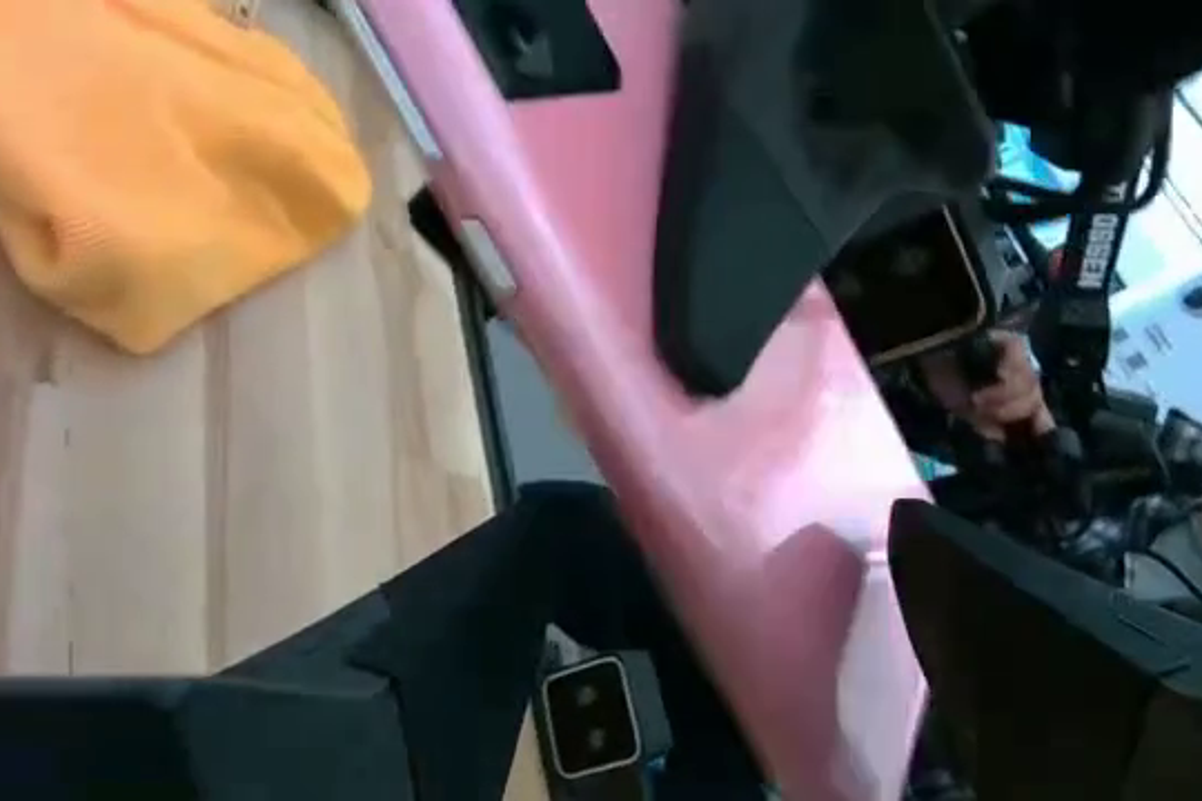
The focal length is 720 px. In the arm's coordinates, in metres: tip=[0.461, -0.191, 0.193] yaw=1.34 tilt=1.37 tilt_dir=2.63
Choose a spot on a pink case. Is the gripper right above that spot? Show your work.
Pink case: pixel (702, 410)
Spot straight below the gripper: (729, 533)
Error right in the image ≈ -0.020 m
Error up in the image ≈ 0.002 m
Image right, in the arm's axes = (cos(yaw), sin(yaw)) = (cos(1.34), sin(1.34)) = (0.229, 0.973)
Image up, in the arm's axes = (-sin(yaw), cos(yaw)) = (-0.973, 0.229)
Move = error right × image right + error up × image up = -0.020 × (0.229, 0.973) + 0.002 × (-0.973, 0.229) = (-0.007, -0.019) m
Target = tip + move = (0.461, -0.191) + (-0.007, -0.019) = (0.454, -0.210) m
Distance to move = √((-0.007)² + (-0.019)²) = 0.02025 m
Lined up (within 0.02 m)? 0.02025 ≥ 0.02, so no
